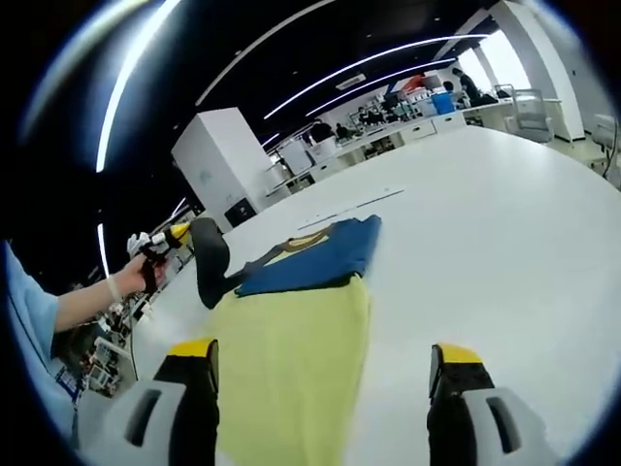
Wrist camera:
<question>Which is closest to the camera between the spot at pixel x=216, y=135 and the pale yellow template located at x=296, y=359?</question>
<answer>The pale yellow template located at x=296, y=359, by the look of it.</answer>
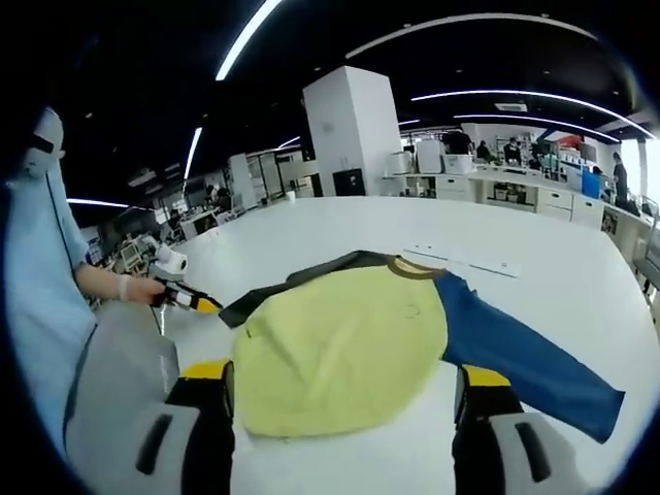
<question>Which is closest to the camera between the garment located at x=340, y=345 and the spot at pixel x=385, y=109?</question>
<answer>The garment located at x=340, y=345, by the look of it.</answer>
